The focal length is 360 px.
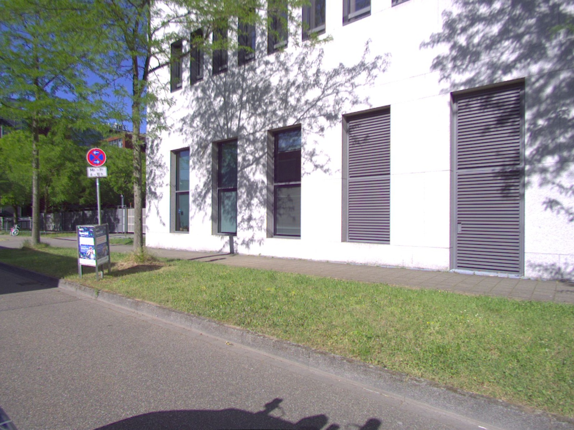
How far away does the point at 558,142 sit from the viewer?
7961 mm

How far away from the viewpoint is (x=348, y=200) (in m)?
11.2

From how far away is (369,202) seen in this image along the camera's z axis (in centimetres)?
1071

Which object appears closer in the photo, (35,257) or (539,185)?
(539,185)

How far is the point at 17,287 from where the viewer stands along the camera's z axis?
26.7ft

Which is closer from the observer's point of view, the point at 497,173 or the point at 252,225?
the point at 497,173

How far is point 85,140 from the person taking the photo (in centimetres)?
1812

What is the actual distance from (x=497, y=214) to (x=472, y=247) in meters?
0.93

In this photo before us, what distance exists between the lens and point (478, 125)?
29.9 feet

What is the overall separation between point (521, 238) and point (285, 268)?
555 cm

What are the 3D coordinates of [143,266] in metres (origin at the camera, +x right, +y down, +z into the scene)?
(-3.91, 1.36, 9.46)

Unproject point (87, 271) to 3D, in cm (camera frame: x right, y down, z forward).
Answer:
(-531, 147, 914)

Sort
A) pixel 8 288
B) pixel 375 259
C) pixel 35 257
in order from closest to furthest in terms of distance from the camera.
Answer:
pixel 8 288 < pixel 375 259 < pixel 35 257

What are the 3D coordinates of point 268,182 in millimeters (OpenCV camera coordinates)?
(-689, -1155, 12892)

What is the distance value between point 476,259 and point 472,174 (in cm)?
203

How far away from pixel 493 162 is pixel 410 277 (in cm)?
342

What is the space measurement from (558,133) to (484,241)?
2677 millimetres

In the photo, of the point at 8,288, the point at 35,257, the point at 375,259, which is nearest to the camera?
the point at 8,288

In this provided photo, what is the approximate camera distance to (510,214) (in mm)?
8712

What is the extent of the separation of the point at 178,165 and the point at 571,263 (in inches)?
576

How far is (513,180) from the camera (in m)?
8.63

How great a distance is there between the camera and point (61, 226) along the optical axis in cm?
3954

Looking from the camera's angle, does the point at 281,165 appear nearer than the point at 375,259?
No
